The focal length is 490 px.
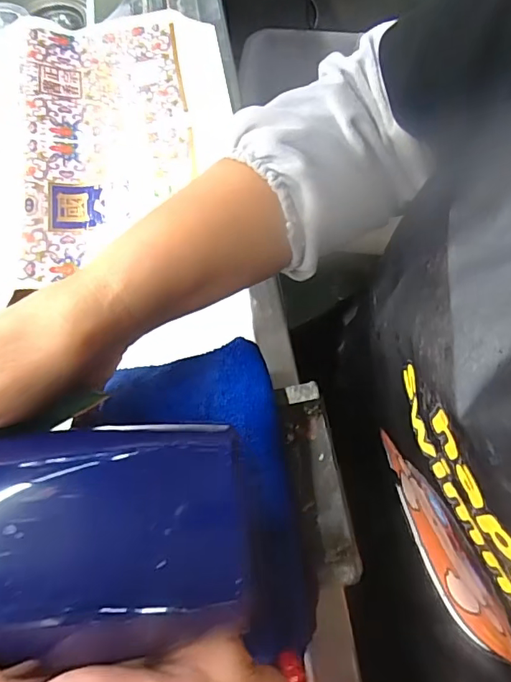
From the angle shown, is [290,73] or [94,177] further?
[290,73]

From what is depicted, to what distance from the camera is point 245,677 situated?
191 mm

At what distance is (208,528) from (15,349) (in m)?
0.102

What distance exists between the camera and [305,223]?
265 millimetres

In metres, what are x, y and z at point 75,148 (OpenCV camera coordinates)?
(-0.153, -0.163, 0.396)

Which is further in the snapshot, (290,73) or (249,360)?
(290,73)

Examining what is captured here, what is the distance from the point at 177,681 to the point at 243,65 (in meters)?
1.134

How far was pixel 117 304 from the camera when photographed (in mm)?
219

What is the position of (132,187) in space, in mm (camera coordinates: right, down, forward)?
(-99, -124, 381)

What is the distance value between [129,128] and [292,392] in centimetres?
27.6

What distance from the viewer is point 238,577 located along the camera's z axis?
0.185m

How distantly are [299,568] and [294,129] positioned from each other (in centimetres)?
22.6

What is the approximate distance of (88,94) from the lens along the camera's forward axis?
1.376 ft

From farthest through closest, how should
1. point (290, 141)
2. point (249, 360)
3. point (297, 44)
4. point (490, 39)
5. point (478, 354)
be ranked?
1. point (297, 44)
2. point (249, 360)
3. point (290, 141)
4. point (490, 39)
5. point (478, 354)

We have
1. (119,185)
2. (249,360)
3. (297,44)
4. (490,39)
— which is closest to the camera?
(490,39)

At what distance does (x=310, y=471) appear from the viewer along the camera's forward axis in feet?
0.969

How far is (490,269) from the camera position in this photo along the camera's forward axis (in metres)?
0.181

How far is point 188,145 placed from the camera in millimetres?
392

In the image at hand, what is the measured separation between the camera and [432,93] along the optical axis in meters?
0.230

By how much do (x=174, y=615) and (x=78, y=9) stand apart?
2.458 feet

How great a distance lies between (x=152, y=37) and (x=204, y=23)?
0.051m

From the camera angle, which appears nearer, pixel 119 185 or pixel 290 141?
pixel 290 141

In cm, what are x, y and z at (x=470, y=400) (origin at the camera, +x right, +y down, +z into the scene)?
(7.2, 1.9, 16.6)
